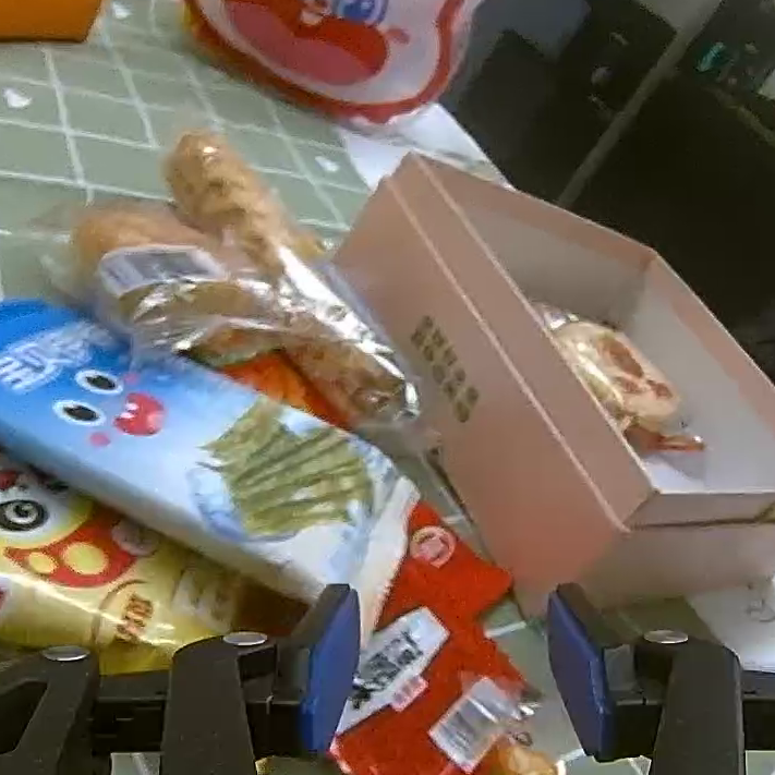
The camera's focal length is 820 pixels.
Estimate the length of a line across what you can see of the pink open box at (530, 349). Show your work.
Actual size ~ 23.9 cm
Edges: (388, 176), (724, 587)
Apparent size = sqrt((724 - 388)**2 + (587 - 176)**2) = 531 px
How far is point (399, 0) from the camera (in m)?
0.512
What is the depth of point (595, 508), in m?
0.257
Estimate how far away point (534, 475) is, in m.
0.278
